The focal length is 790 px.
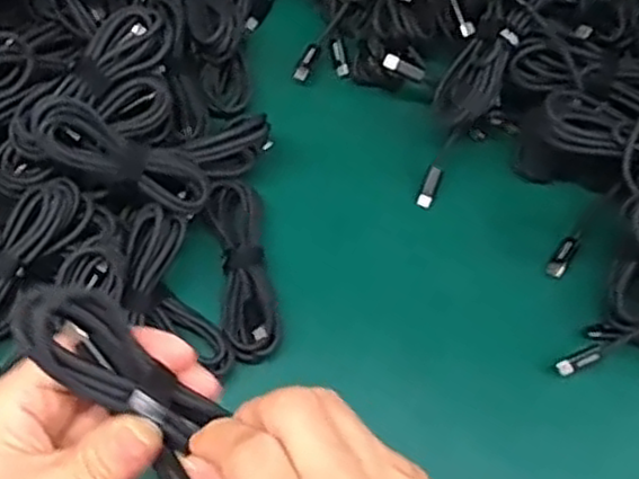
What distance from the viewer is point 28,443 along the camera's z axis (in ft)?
0.88

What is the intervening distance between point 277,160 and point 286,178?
0.01 meters

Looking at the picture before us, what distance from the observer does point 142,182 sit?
0.44 meters

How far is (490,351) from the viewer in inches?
19.45

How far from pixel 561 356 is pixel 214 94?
0.894 feet

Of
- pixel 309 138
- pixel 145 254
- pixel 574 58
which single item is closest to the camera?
pixel 145 254

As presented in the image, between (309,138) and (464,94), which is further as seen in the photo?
(309,138)

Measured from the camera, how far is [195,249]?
487 millimetres

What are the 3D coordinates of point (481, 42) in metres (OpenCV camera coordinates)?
(0.094, -0.116, 0.481)

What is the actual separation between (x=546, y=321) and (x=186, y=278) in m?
0.22

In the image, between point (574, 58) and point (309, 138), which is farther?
point (309, 138)

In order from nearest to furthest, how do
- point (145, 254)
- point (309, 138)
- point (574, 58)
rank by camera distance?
point (145, 254) → point (574, 58) → point (309, 138)

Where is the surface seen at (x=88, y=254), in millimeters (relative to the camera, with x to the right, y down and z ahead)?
(-128, 8, 423)

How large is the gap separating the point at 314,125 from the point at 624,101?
0.646 ft

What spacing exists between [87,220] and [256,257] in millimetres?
101

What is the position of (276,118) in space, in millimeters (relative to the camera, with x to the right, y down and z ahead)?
(-32, -85, 560)

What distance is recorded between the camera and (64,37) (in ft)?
1.57

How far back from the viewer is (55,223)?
0.43 meters

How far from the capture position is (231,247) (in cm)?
46.8

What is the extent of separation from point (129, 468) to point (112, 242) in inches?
7.97

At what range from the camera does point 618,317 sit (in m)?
0.47

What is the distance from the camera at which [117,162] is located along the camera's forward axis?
430mm
